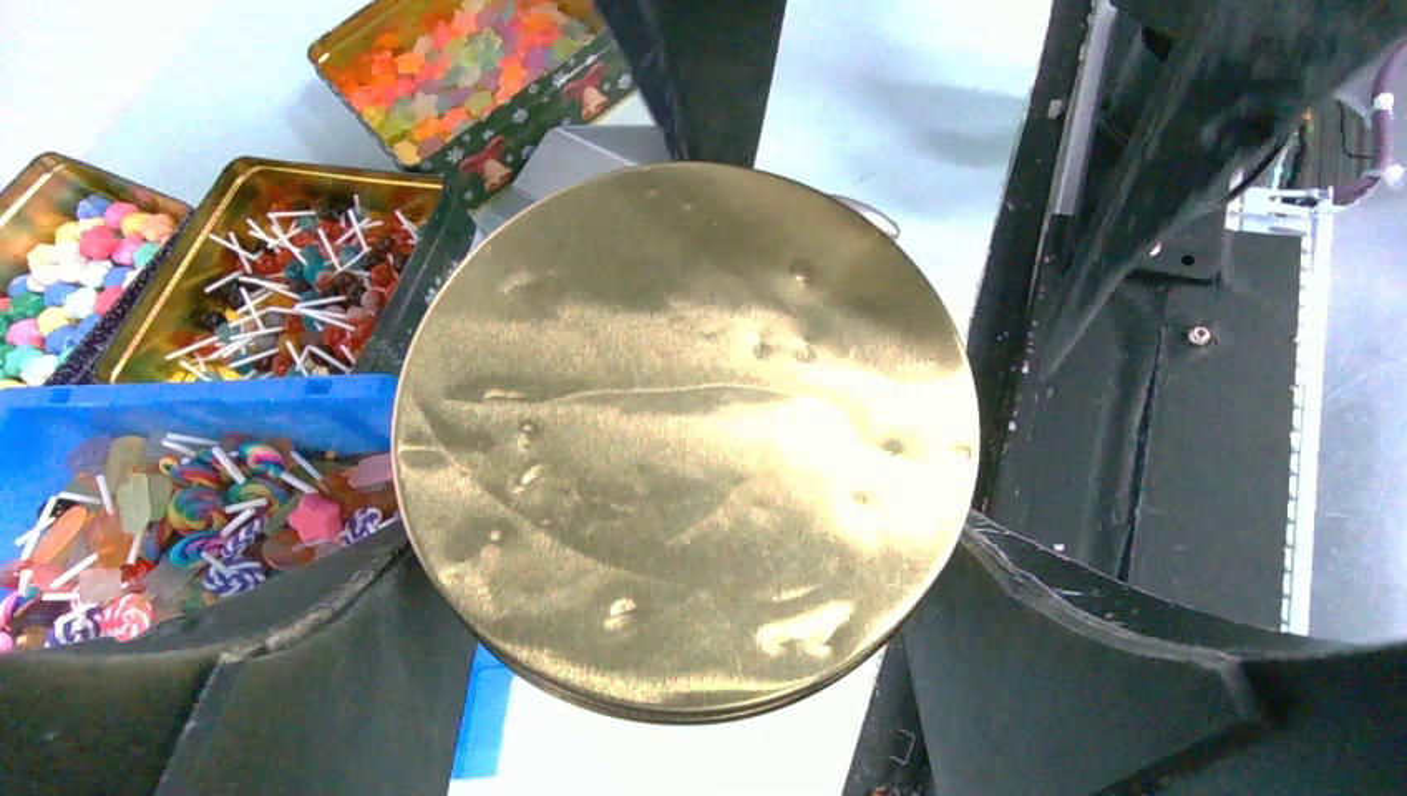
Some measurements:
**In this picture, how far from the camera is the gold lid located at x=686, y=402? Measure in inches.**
4

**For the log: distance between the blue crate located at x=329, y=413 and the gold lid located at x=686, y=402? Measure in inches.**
11

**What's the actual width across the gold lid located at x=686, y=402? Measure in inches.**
3

